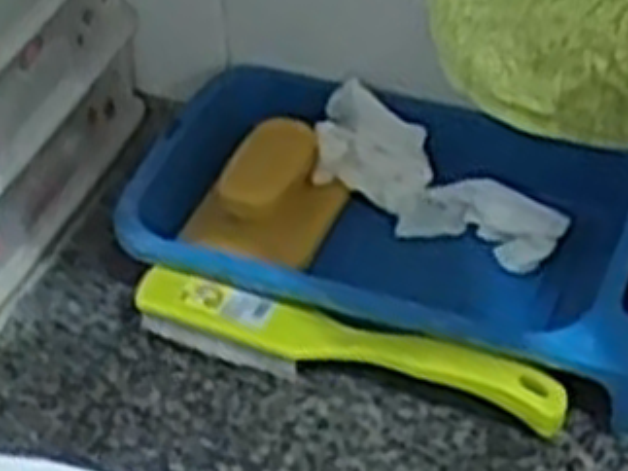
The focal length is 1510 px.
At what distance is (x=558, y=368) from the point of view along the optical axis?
760mm

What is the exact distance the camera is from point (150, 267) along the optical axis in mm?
824

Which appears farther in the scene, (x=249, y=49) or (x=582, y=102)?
(x=249, y=49)

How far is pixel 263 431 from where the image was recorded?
781 millimetres

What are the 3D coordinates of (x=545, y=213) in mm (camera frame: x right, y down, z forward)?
(132, -13, 871)

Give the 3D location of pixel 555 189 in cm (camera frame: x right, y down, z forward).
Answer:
(13.9, -2.6, 87.6)

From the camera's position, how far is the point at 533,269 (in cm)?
85.7

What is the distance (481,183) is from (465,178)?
0.011m

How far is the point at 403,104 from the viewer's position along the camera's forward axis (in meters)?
0.904

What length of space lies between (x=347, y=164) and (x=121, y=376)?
0.193m

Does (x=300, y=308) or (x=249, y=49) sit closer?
(x=300, y=308)

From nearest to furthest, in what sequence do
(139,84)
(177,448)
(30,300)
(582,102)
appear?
(582,102) < (177,448) < (30,300) < (139,84)

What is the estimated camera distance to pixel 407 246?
0.887 metres

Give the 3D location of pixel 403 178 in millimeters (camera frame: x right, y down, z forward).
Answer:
(53, -34, 903)

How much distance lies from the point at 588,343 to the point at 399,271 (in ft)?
0.437

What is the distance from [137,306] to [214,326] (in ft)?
0.155

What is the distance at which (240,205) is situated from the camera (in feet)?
2.810

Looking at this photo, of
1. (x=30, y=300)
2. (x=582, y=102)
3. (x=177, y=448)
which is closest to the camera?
(x=582, y=102)

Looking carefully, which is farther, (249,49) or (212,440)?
(249,49)

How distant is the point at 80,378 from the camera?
81.4 cm

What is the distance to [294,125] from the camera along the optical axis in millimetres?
890

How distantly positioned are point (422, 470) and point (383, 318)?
3.27 inches

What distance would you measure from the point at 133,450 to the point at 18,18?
0.234m
